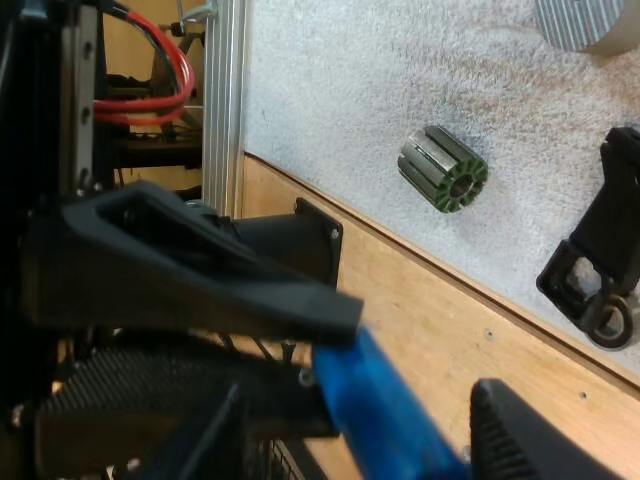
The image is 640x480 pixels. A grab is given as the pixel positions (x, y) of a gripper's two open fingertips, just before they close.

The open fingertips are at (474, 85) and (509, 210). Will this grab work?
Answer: No

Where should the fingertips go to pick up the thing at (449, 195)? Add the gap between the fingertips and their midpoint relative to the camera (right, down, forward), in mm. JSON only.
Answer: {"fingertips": [[439, 106], [467, 229]], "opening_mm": 81, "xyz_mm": [79, -52, 383]}

